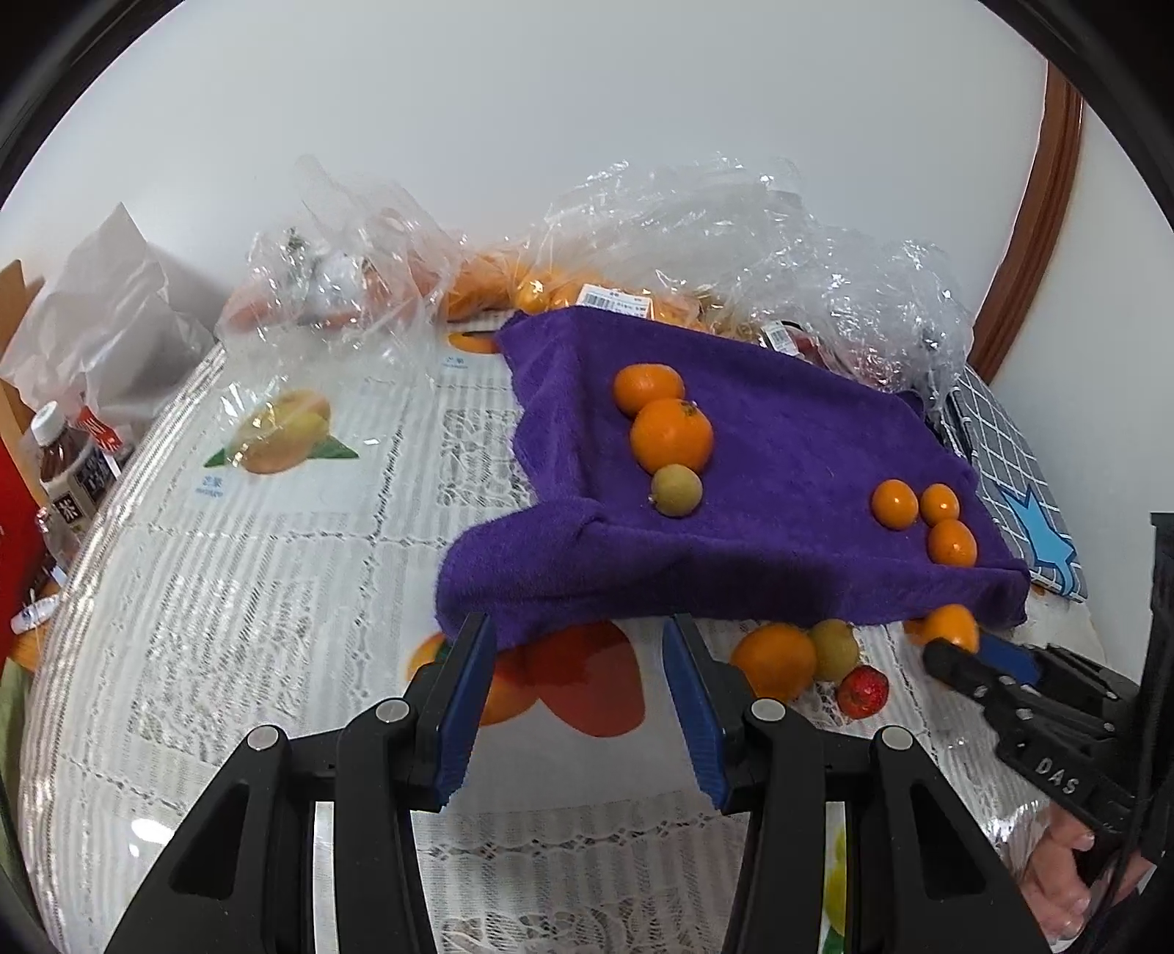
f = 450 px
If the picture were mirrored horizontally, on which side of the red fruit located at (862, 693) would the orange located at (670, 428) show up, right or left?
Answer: Right.
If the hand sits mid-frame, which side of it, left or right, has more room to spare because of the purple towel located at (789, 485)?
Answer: Left.
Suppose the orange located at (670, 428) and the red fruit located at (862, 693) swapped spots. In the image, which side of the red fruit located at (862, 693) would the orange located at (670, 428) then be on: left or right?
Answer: Right.
